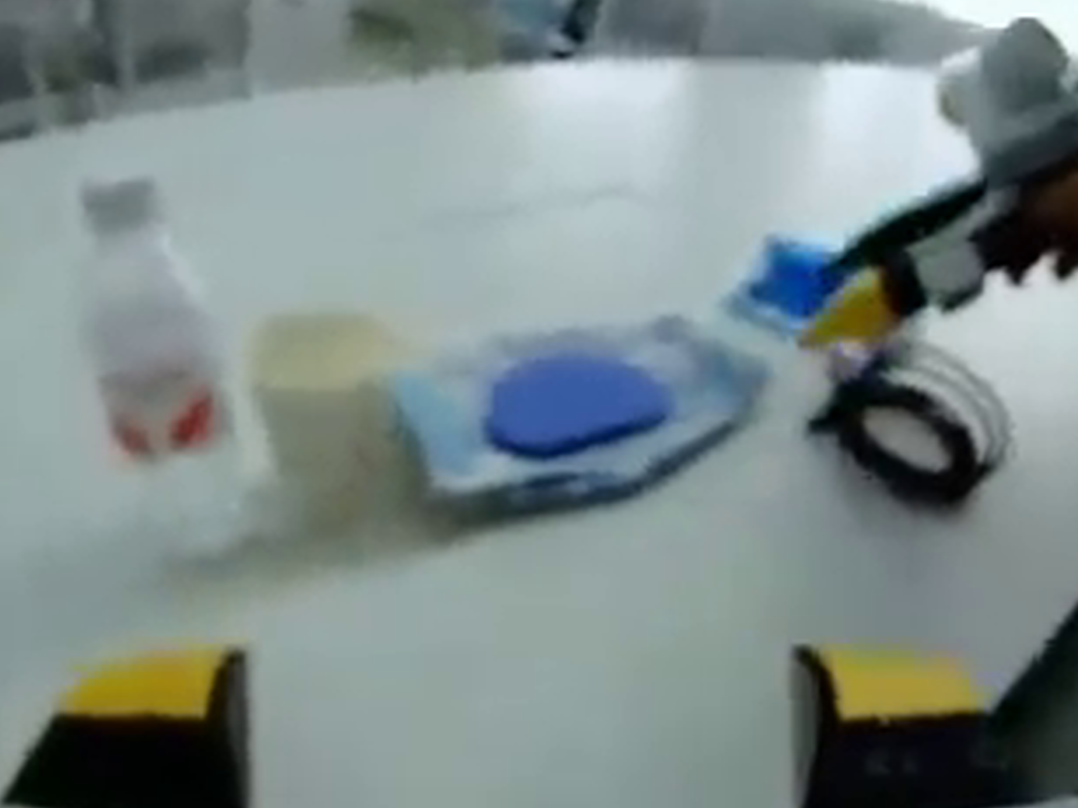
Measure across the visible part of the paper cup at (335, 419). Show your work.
True size ≈ 5.9 cm
Edge pixels: (263, 423), (393, 416)
Size in the image = √((393 - 263)² + (423 - 416)²) = 130 px
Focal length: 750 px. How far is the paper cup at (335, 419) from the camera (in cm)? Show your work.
Depth = focal length · true size / size in the image = 750 · 5.9 / 130 = 34.0 cm
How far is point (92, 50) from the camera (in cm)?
205.6
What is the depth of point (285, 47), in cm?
295.8
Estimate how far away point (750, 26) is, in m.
1.742
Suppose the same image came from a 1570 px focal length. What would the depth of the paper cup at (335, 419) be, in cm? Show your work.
Depth = focal length · true size / size in the image = 1570 · 5.9 / 130 = 71.3 cm
